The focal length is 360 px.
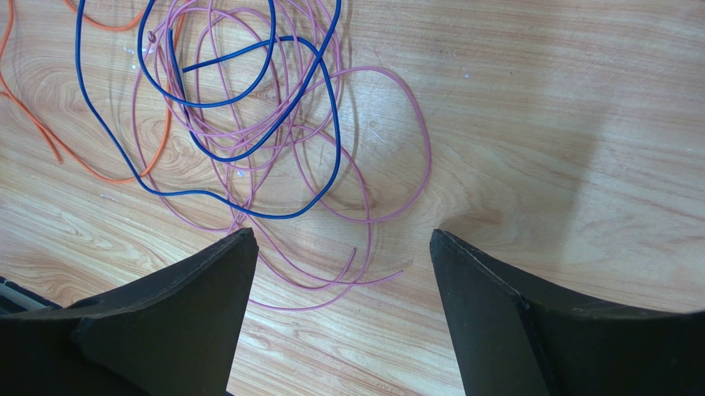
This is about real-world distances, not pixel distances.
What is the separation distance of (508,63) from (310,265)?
0.126m

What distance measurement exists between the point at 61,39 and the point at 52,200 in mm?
116

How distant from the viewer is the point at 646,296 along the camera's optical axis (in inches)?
5.06

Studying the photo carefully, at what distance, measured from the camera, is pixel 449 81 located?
132 millimetres

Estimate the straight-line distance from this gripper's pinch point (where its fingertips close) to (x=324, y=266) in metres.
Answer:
0.037

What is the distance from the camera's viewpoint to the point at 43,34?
0.205 m

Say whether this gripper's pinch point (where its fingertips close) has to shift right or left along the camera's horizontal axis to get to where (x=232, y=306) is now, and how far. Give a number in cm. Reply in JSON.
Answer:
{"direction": "left", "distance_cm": 3.8}

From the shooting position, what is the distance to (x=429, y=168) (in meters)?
0.145

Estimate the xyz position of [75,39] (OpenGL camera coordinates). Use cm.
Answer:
(-15.2, 8.8, -19.7)

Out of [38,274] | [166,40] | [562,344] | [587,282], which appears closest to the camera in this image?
[562,344]

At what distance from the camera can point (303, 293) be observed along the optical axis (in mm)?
189

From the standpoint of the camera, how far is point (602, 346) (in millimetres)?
52

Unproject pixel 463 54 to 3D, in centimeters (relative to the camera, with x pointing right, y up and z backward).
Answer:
(4.2, 5.1, -12.8)

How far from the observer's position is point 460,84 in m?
0.131

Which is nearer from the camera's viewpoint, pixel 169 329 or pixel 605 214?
pixel 169 329

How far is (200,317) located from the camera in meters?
0.094

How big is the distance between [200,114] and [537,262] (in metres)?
0.169

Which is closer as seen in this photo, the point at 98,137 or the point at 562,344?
the point at 562,344

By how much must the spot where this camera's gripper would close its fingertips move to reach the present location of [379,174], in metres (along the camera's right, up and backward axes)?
(0.014, 0.027, -0.004)

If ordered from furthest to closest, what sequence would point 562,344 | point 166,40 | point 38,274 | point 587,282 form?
point 38,274, point 166,40, point 587,282, point 562,344

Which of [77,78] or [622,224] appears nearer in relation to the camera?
[622,224]

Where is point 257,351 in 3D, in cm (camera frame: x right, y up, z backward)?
(-5.6, -9.5, -21.7)

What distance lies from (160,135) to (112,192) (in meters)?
0.064

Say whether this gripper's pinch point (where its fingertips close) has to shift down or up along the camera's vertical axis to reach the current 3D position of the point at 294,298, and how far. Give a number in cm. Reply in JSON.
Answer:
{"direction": "down", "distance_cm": 3.8}

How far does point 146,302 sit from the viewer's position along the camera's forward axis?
0.241 feet

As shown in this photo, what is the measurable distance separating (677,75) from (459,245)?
8.4cm

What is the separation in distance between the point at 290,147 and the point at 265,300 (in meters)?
0.092
